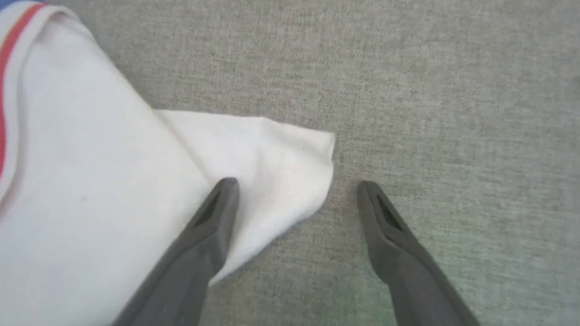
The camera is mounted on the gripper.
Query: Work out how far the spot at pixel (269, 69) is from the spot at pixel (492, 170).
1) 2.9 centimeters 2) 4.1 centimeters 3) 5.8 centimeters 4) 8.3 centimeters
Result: 4
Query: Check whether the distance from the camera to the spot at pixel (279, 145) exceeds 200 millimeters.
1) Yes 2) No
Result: 2
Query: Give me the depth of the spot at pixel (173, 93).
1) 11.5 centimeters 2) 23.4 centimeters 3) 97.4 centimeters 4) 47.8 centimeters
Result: 1
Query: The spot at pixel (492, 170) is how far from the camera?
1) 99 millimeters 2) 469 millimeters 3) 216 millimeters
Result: 1
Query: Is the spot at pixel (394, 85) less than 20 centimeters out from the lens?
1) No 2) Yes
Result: 2
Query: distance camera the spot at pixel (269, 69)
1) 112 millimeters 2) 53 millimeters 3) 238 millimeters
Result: 1
